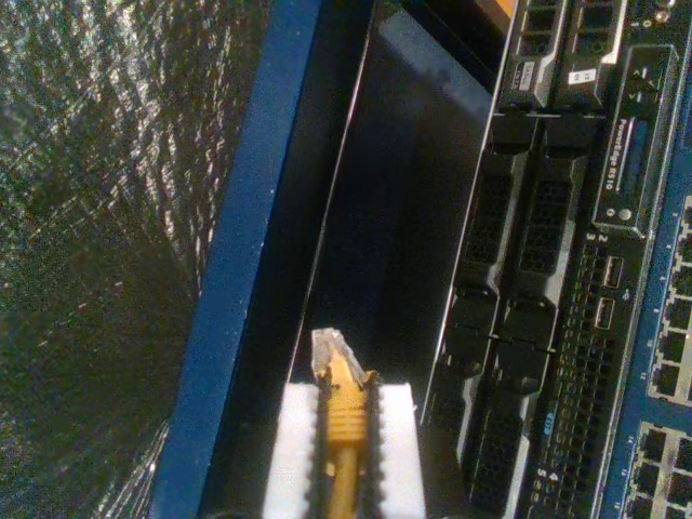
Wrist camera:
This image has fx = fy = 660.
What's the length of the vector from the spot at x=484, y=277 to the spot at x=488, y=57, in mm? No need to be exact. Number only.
279
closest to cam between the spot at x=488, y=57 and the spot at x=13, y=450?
spot at x=13, y=450
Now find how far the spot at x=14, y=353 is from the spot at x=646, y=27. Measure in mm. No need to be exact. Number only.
300
